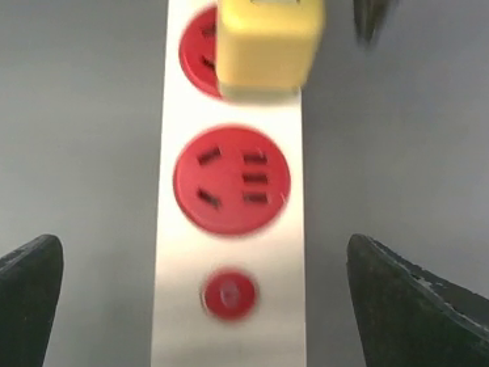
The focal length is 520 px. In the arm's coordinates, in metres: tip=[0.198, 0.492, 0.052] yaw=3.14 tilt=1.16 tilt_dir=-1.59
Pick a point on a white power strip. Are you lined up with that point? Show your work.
White power strip: pixel (231, 347)
Where the gripper would land if it went straight down: (204, 252)
Offset right in the picture ≈ 0.008 m
Offset up in the picture ≈ -0.028 m
Picture right, in the arm's axes = (cos(yaw), sin(yaw)) = (cos(3.14), sin(3.14)) = (-1.000, 0.002)
Picture up, in the arm's axes = (-sin(yaw), cos(yaw)) = (-0.002, -1.000)
Move = offset right × picture right + offset up × picture up = 0.008 × (-1.000, 0.002) + (-0.028) × (-0.002, -1.000) = (-0.008, 0.028) m
Target = tip + move = (0.198, 0.492) + (-0.008, 0.028) = (0.190, 0.520) m
Distance to move = √((-0.008)² + 0.028²) = 0.029 m
Lined up (within 0.02 m)? 0.029 ≥ 0.02, so no
